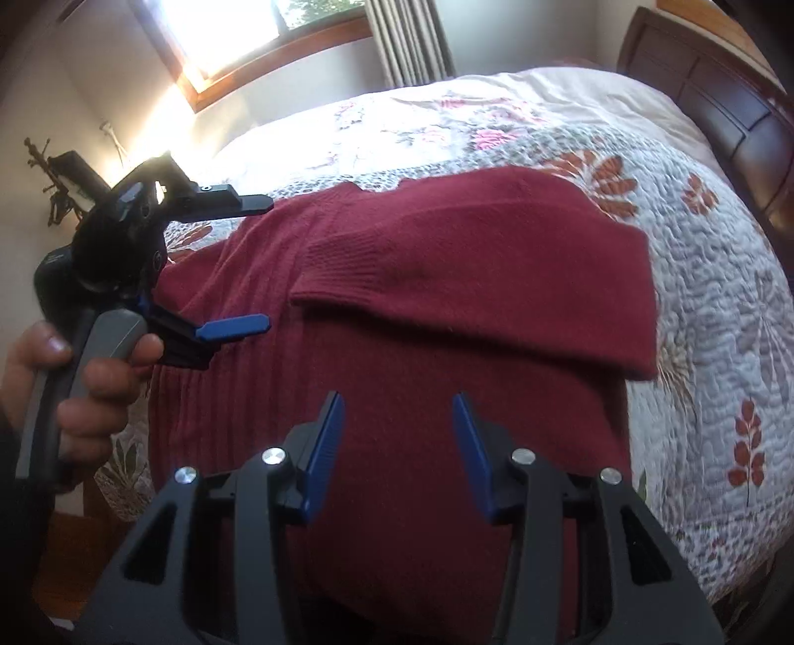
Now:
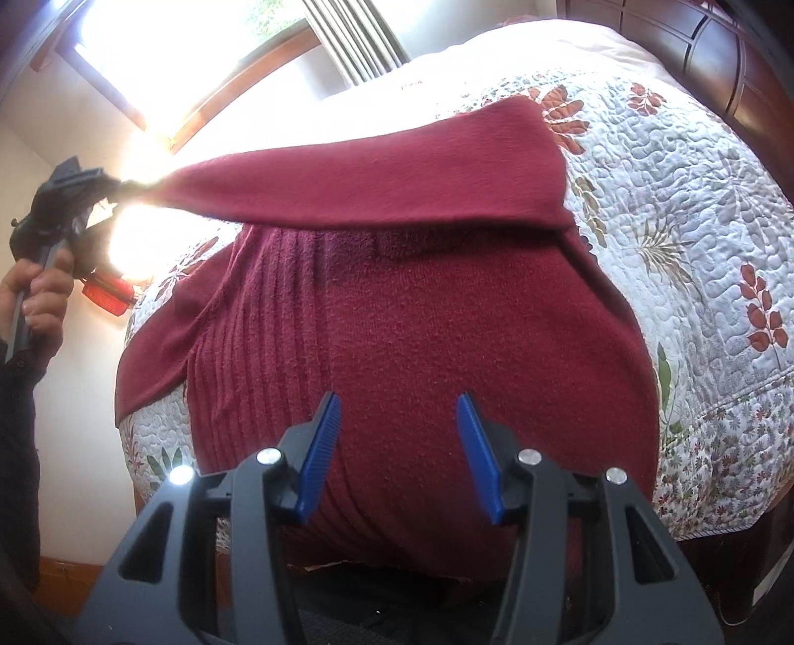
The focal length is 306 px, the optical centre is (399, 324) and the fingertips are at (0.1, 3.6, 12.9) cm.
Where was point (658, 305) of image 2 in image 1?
[654, 427]
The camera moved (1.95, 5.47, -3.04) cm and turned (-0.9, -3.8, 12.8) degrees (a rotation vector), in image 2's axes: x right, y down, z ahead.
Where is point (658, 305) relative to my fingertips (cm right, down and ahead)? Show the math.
Same point in image 1: (654, 427)
Lens distortion: too large to triangulate
Depth: about 21.5 cm
Right of the camera: about 25.0 cm
Down from the camera: about -1.8 cm
From the fingertips = (right, down, depth) - fingertips = (25.0, -1.8, 21.5) - (0.1, 3.6, 12.9) = (24.9, -5.4, 8.6) cm
Between the fingers? no
